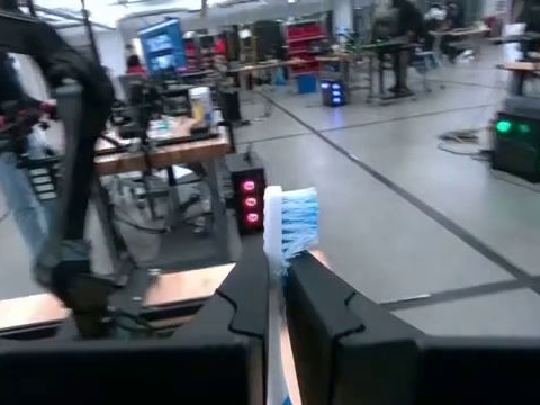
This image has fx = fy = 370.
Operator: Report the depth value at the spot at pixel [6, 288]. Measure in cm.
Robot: about 228.2 centimetres
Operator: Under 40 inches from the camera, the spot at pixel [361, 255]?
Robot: no
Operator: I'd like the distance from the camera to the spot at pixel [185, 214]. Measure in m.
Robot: about 2.594 metres
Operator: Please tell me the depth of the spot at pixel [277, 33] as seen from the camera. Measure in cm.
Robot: about 534.2 centimetres
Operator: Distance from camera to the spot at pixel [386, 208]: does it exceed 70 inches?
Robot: yes
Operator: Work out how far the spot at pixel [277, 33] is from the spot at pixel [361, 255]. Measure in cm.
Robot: about 419.8 centimetres
